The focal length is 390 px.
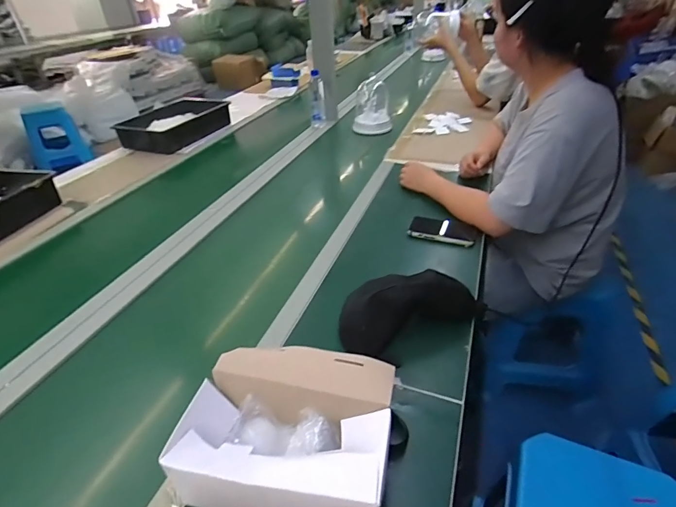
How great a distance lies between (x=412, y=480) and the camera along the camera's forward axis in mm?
480

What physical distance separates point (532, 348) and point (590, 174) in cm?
83.3

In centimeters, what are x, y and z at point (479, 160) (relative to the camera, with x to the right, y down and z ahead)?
(39.9, -26.1, 108.7)

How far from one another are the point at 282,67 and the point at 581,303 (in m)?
1.817

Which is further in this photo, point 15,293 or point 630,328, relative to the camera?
point 630,328

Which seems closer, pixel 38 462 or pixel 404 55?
pixel 38 462

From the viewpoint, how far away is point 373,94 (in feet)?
4.950

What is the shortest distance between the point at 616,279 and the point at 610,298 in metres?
0.248

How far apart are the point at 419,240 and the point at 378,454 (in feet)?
1.848

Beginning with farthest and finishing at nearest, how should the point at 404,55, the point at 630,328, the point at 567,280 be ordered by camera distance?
the point at 404,55
the point at 630,328
the point at 567,280

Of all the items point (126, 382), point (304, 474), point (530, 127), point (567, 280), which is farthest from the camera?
point (126, 382)

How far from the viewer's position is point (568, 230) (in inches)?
38.16

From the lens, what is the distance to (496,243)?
3.608 feet

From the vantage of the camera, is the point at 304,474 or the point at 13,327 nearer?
the point at 304,474

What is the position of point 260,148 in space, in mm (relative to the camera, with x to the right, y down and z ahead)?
(-450, -613, 2244)

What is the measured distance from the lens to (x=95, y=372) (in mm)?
1255

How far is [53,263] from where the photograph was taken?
113.0 centimetres

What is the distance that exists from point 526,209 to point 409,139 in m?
0.731

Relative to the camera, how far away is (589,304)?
1.426 m

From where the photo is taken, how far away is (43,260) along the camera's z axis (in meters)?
1.100

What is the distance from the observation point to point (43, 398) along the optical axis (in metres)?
1.072

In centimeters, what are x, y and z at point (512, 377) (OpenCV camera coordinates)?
(60.3, 42.8, 133.5)

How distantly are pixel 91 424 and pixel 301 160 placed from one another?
3.912ft
